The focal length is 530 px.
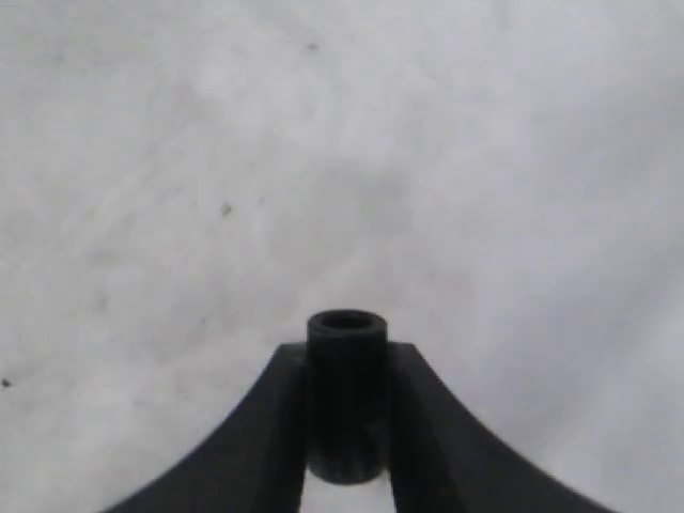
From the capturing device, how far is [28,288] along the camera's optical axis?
0.588 ft

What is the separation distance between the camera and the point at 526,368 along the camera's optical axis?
0.245 m

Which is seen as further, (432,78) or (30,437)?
(432,78)

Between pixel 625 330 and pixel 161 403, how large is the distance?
8.66 inches

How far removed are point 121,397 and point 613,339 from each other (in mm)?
226

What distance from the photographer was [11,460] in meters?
0.170

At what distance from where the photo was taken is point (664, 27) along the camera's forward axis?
301mm

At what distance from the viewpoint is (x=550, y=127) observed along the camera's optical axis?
26.8 centimetres

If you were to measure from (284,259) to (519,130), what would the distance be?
0.135 meters

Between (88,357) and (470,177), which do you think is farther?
(470,177)

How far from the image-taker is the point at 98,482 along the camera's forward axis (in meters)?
0.177

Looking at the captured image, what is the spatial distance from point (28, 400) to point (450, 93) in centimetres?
20.8

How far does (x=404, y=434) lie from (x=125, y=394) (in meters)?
0.128

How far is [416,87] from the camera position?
242mm

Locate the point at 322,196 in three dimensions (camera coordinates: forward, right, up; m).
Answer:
(0.221, -0.009, 0.016)

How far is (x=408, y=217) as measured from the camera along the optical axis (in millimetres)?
234

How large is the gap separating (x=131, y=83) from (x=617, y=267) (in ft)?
0.795

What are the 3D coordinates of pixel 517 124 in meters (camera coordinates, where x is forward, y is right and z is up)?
(0.260, 0.086, 0.054)

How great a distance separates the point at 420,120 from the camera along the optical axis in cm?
24.1

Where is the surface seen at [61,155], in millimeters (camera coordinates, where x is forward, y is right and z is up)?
(188, -99, 28)

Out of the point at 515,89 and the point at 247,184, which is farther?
the point at 515,89
